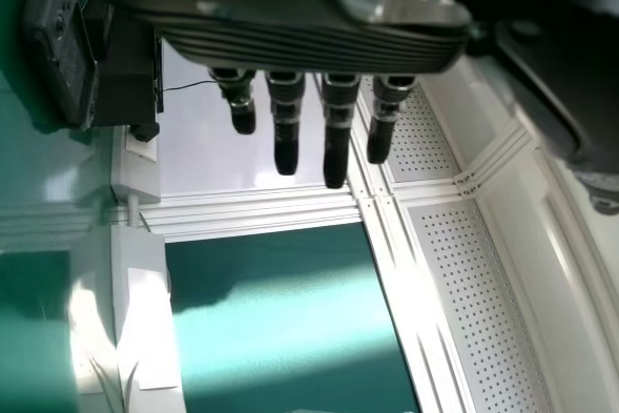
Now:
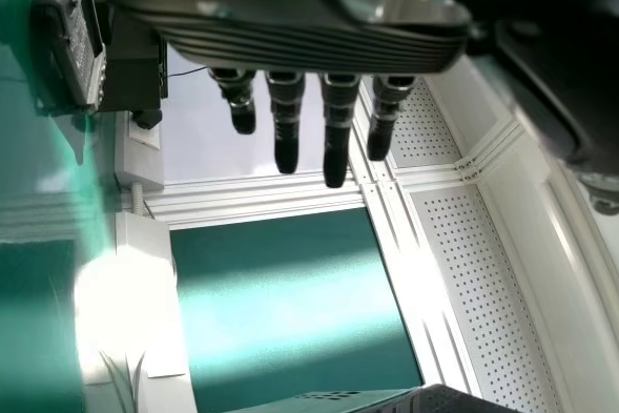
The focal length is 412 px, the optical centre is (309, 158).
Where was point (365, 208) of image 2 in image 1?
[361, 223]
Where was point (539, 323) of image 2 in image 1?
[536, 339]
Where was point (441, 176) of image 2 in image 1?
[440, 190]
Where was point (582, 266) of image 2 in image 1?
[579, 283]
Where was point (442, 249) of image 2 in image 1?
[439, 265]
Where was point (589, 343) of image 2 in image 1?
[585, 360]
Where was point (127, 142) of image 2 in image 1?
[124, 154]
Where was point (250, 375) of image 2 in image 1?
[242, 388]
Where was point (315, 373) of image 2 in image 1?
[308, 387]
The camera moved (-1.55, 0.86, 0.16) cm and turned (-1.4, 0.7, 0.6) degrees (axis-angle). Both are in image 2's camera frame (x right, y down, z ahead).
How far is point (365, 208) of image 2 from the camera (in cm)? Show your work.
In image 1: (361, 223)
Lens distortion: small
Corrected for the turn = (361, 223) rotated by (1.4, -0.7, -0.6) degrees = (356, 212)
Disparity in x = 356 - 365 = -9 px, too small to triangulate
Estimated depth ≈ 77.5 cm
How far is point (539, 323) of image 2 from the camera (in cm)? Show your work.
In image 1: (536, 339)
Lens distortion: too large to triangulate
Estimated depth ≈ 71.2 cm
